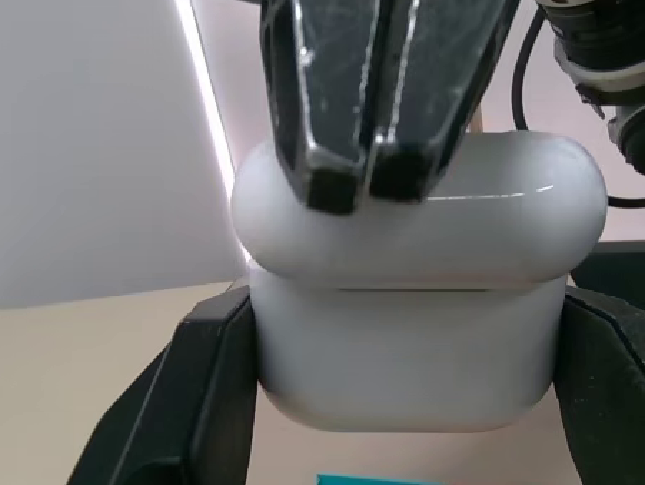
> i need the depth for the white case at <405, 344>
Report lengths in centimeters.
8.4
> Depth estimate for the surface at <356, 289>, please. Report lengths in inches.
3.2
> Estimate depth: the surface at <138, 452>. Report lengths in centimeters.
6.0
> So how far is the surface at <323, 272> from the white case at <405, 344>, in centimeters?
1.9
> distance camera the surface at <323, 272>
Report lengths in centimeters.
7.5
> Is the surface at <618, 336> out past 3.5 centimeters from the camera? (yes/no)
yes
